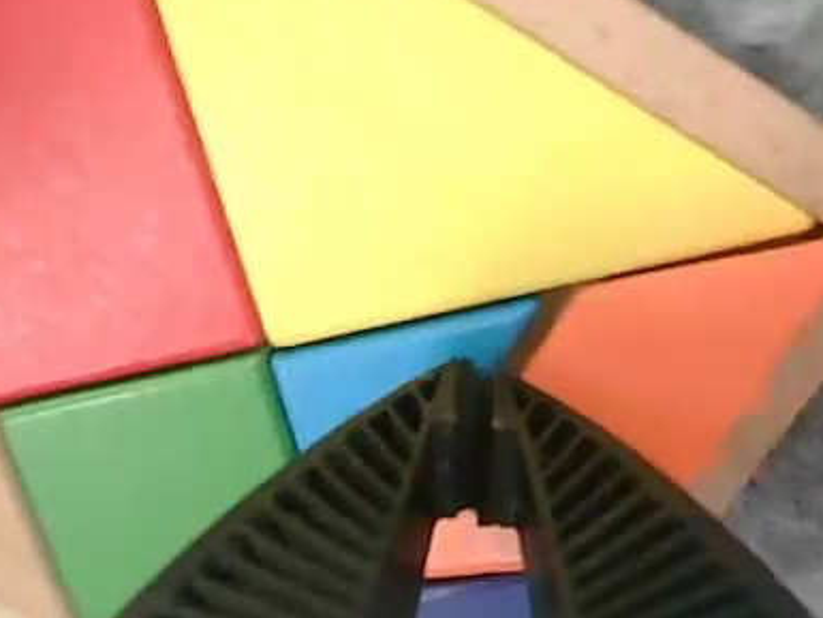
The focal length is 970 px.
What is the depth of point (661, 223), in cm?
12.0
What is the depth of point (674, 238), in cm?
12.1
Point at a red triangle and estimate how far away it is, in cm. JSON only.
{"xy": [43, 249], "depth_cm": 12.2}
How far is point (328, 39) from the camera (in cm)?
11.5
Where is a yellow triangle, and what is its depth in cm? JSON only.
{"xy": [413, 159], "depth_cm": 12.0}
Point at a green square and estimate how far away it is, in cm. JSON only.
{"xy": [133, 462], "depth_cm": 13.1}
